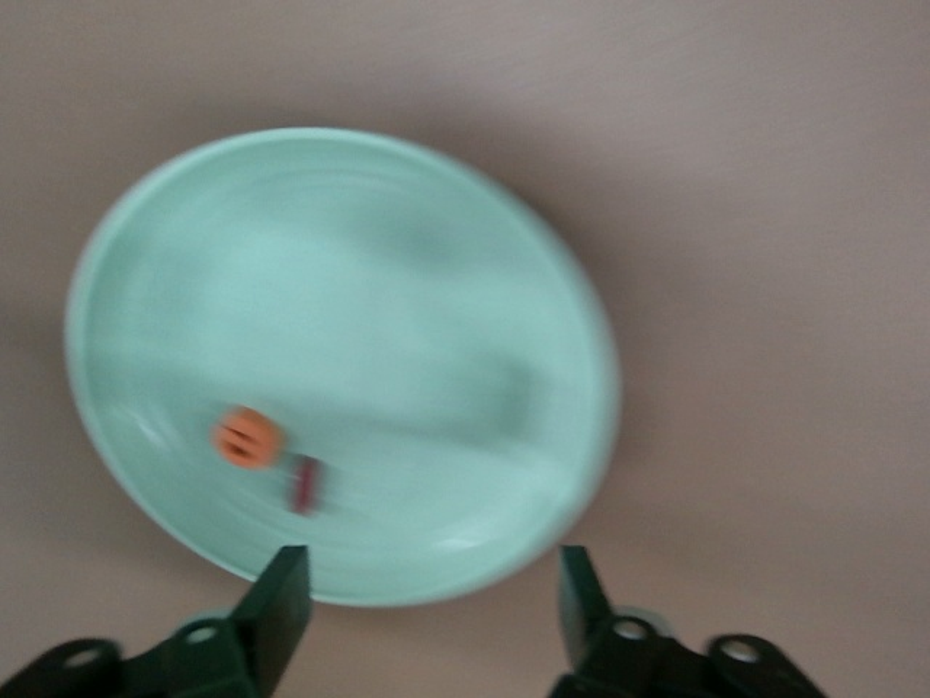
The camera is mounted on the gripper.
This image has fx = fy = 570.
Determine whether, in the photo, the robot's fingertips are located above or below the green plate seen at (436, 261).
below
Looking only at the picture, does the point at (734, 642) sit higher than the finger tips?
no
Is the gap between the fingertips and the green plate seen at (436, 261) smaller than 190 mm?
yes
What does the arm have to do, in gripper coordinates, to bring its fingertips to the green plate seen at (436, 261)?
left: 2 mm; up: 92 mm; forward: 48 mm
